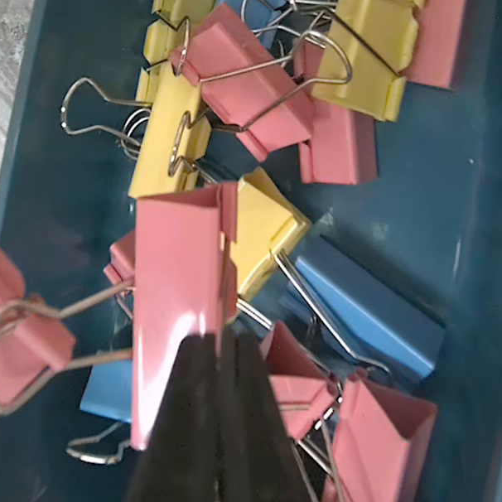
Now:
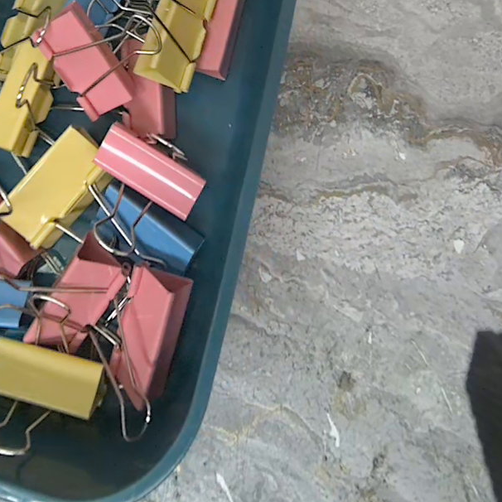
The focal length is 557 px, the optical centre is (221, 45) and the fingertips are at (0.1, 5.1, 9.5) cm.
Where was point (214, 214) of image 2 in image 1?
[458, 293]
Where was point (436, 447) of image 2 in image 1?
out of view
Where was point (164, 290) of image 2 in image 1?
[394, 431]
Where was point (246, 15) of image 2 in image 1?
out of view
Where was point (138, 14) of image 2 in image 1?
[314, 7]
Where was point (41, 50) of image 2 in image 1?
[186, 76]
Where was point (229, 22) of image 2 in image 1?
[459, 6]
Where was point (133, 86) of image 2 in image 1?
[313, 117]
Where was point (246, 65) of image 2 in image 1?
[493, 67]
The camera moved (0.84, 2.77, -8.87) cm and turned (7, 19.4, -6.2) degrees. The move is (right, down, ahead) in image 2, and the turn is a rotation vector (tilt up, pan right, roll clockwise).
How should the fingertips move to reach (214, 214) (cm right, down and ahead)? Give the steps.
Same point in image 1: (458, 293)
Lens distortion: small
Without the rotation = (458, 293) rotated by (-7, -19.4, 6.2) degrees = (234, 372)
Shift in y = 372 - 214 = 158 px
Pixels from centre = 372 - 45 = 327 px
Depth = (focal length × move down - pixels from centre × move ahead) / shift = (557 × 2.77 - 327 × (-8.87)) / 158 = (1542.89 - (-2900.49)) / 158 = 4443.38 / 158 = 28.1 cm
Right of the camera ≈ -0.4 cm
Down from the camera ≈ 7.9 cm
Offset = (right, down, depth) - fingertips = (-0.4, 7.9, 28.1) - (0.1, 5.1, 9.5) = (-0.5, 2.8, 18.6) cm
If I closed now, would that point be between the fingertips? no
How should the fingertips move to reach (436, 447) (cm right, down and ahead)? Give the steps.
Same point in image 1: out of view, so can't triangulate
Depth by eye ≈ 25.1 cm
Right of the camera ≈ 9.7 cm
Down from the camera ≈ 17.0 cm
Offset = (right, down, depth) - fingertips = (9.7, 17.0, 25.1) - (0.1, 5.1, 9.5) = (9.6, 11.9, 15.6) cm
If I closed now, would that point be between the fingertips? no
